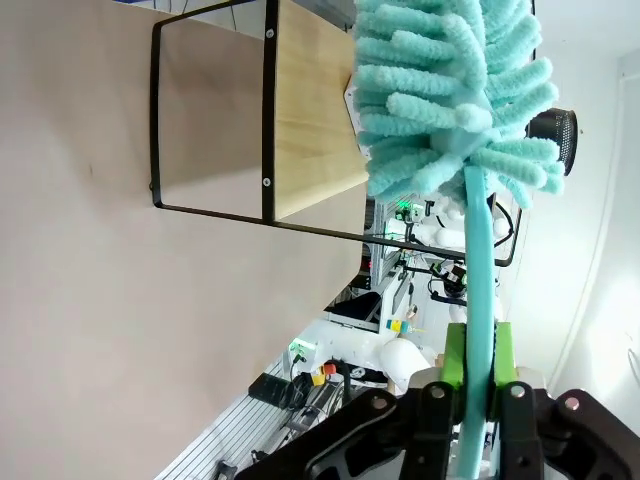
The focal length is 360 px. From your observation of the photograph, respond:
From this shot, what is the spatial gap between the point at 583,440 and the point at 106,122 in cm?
42.1

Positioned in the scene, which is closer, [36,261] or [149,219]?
[36,261]

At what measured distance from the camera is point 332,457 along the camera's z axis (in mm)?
85

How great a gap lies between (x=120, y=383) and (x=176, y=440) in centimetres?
20.1

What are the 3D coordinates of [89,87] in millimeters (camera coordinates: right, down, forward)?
(-226, -162, 263)

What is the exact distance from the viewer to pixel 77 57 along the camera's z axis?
0.762ft

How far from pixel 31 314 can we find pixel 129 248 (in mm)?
157

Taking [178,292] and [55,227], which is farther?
[178,292]

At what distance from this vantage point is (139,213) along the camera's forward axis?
15.32 inches

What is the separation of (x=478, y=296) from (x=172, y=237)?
446 mm

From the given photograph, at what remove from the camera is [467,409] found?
10.9 centimetres

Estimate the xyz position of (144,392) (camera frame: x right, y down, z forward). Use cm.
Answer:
(-25.4, 18.6, 43.4)

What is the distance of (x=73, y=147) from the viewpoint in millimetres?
266

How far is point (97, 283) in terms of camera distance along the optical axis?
0.333 metres

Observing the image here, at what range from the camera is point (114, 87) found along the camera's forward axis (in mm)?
297

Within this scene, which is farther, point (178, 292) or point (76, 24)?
point (178, 292)

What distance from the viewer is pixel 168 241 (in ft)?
1.514

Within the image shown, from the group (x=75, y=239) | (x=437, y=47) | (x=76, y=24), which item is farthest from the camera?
(x=75, y=239)

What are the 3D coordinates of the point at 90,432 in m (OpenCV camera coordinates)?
(-0.273, 0.200, 0.319)

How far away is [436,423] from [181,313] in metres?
0.498

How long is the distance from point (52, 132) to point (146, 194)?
16.4 centimetres

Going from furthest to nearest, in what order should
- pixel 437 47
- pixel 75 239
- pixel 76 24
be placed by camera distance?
pixel 75 239
pixel 76 24
pixel 437 47

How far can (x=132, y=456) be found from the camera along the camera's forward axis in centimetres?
40.0
